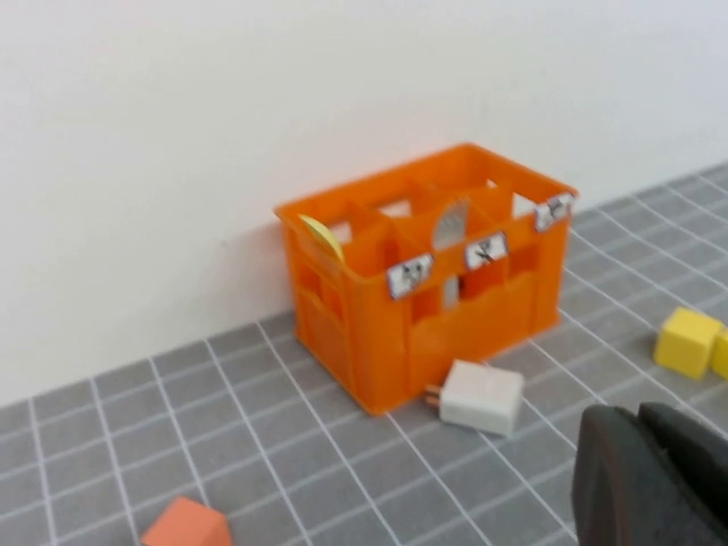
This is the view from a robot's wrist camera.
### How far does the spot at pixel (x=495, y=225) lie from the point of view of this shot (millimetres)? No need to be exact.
545 millimeters

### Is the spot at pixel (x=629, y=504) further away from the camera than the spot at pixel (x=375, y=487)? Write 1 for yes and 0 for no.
0

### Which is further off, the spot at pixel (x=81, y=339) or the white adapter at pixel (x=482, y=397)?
the spot at pixel (x=81, y=339)

